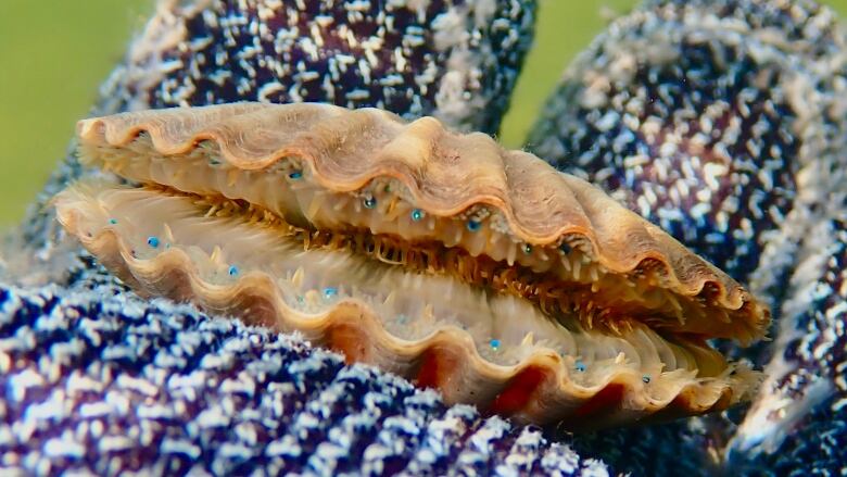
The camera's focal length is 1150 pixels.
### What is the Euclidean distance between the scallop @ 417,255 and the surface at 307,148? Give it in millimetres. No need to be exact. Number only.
11

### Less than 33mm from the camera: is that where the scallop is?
No.

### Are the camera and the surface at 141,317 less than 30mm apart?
No.

